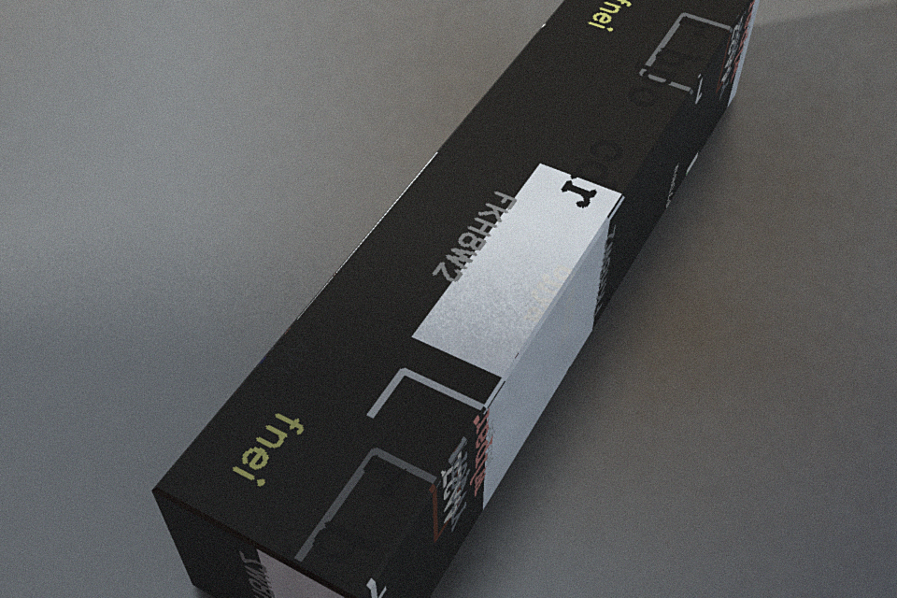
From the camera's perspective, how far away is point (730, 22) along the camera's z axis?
0.918ft

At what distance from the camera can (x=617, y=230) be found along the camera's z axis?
0.806 feet

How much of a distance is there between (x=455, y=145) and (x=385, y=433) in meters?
0.081

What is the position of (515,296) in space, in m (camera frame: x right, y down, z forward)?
(0.014, 0.000, 0.220)

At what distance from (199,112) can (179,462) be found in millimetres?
155

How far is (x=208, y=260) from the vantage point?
28.2cm

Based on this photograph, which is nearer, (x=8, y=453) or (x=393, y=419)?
(x=393, y=419)

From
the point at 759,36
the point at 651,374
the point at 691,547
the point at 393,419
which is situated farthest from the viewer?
the point at 759,36

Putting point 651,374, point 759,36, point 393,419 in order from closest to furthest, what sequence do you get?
point 393,419 → point 651,374 → point 759,36

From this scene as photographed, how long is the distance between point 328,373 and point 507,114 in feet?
0.282

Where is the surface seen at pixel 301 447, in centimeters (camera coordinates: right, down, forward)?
(-2.7, 2.7, 19.7)

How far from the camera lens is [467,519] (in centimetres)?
22.3

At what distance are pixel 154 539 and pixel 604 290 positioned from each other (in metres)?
0.119

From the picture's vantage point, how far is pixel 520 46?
340 mm

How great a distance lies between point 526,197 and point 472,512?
71 millimetres

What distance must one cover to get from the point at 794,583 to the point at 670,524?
0.091 ft

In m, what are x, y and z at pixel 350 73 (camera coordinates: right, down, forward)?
(-0.031, -0.071, 0.332)

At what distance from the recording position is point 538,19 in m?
0.350

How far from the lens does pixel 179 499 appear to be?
190mm

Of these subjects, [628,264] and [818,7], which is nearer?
[628,264]

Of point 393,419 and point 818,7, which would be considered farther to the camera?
point 818,7

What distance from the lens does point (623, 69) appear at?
0.878 ft

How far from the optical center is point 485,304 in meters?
0.218
